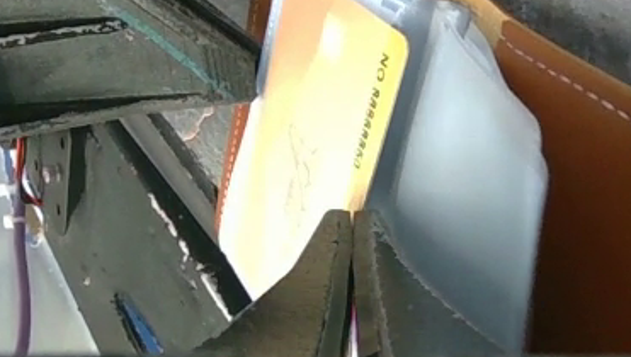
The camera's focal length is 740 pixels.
1. Distance of the golden credit card at 315,121 from the lens?
A: 8.2 centimeters B: 33.1 centimeters C: 4.1 centimeters D: 16.5 centimeters
D
2. Let me know the depth of the surface at 568,75.
A: 25.0 centimeters B: 11.6 centimeters
B
3. depth from camera for the surface at 419,75
A: 13.8 centimeters B: 8.9 centimeters C: 5.7 centimeters
A
4. If you measured from the camera, would the surface at 261,147 or the surface at 131,238 be closer?
A: the surface at 131,238 B: the surface at 261,147
B
5. What's the camera's distance to the surface at 184,5?
A: 45.1 centimeters B: 11.6 centimeters C: 18.3 centimeters D: 28.7 centimeters
C
6. Would you say the surface at 409,152 is behind the surface at 244,215, depth-wise, from the camera's view?
A: Yes B: No
B
